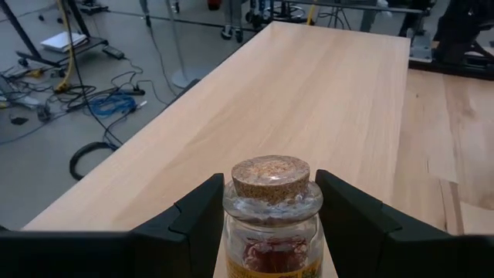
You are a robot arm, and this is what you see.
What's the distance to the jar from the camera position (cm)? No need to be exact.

8 centimeters.

